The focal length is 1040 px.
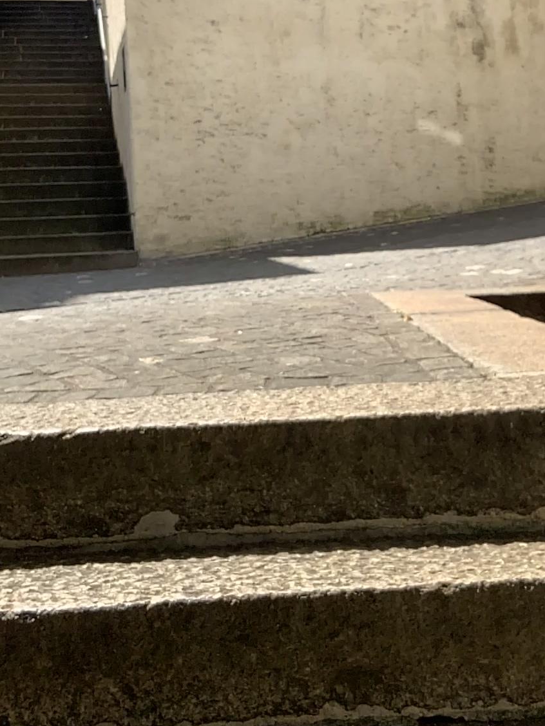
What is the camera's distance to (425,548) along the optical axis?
1550 mm

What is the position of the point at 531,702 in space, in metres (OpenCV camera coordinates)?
(0.35, 0.45, 1.41)

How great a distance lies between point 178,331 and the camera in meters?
2.69

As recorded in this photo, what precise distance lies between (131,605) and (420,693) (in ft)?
1.32

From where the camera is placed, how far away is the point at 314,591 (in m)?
1.41

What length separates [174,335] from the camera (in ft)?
8.61

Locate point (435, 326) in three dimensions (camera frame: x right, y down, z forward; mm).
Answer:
(386, -87, 2457)

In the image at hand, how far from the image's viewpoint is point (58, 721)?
141cm

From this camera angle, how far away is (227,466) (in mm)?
1636

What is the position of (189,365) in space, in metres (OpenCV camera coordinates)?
(-0.18, 0.00, 2.23)

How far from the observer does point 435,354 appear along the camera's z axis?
7.05 feet

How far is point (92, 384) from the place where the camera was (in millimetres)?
2054

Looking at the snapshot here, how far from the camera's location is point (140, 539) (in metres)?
1.66
